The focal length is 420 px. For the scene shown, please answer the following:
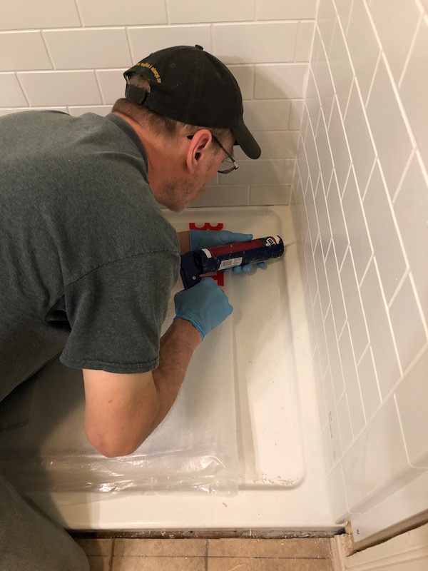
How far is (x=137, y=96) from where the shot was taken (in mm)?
846

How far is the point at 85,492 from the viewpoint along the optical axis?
0.98 m

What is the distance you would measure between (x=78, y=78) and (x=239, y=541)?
4.06 feet

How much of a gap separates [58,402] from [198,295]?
0.46 metres

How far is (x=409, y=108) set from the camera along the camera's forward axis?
0.48 metres

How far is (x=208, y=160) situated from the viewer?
920mm

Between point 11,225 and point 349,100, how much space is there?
0.59m

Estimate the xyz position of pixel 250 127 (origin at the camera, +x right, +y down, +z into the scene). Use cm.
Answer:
(11, -46, 123)

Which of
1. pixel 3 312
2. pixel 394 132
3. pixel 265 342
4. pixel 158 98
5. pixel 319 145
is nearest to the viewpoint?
pixel 394 132

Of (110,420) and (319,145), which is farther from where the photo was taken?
(319,145)

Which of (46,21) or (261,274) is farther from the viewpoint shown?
(261,274)

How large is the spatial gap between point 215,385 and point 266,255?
0.43 m

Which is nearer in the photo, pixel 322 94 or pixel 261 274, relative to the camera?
pixel 322 94

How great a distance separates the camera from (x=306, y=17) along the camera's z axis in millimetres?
987

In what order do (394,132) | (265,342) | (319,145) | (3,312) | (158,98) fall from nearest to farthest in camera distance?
(394,132) → (3,312) → (158,98) → (319,145) → (265,342)

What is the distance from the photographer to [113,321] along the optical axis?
64 centimetres

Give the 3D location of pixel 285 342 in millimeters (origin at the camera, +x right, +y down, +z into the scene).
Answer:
(203, 162, 1190)

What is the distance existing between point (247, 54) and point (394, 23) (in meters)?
0.61

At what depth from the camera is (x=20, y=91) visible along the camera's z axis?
117 cm

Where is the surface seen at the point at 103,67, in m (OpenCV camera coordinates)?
(-0.29, -0.57, 1.10)

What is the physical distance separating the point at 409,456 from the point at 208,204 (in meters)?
1.09

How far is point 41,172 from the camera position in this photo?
2.10ft

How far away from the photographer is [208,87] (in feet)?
2.87
